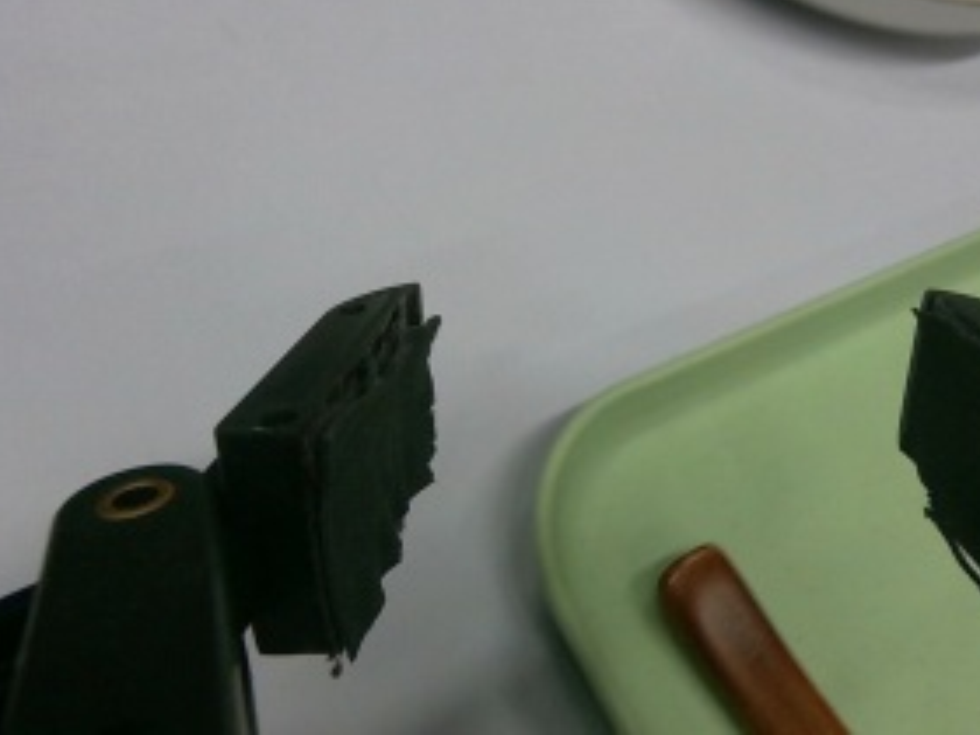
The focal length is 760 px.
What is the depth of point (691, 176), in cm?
22.5
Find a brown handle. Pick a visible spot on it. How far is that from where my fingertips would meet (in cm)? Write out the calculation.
Where the fingertips would meet: pixel (663, 366), depth ~ 11.4 cm
Brown handle: pixel (715, 614), depth ~ 13.3 cm
Forward = object depth - fingertip depth = 13.3 - 11.4 = 1.9 cm
Right of the fingertips ~ 1.1 cm
Down from the fingertips ~ 4.5 cm
Total distance = sqrt(forward**2 + right**2 + down**2) = sqrt(1.9**2 + 1.1**2 + 4.5**2) = 5.0 cm
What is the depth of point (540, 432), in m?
0.162
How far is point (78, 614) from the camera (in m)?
0.054
